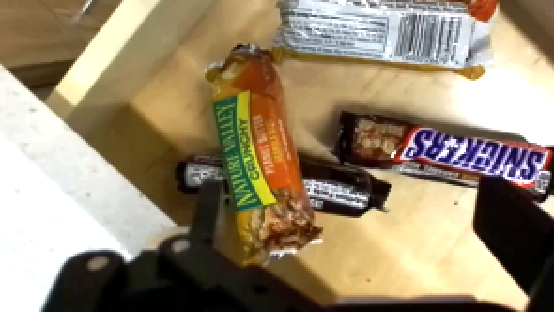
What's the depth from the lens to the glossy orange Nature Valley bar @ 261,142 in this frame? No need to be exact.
0.24 meters
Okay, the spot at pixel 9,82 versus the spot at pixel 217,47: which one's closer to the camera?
the spot at pixel 9,82
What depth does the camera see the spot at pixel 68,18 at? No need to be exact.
0.35 meters
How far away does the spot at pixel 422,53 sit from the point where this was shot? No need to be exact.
0.26 meters
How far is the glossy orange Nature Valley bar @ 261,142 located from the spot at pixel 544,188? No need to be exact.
0.16 meters
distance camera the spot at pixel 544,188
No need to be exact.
0.26 meters
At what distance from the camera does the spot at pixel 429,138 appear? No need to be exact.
0.27 meters
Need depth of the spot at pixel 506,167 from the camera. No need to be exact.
0.26 meters
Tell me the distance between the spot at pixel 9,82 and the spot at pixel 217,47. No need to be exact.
0.14 meters
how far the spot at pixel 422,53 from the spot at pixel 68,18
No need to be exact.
0.26 meters
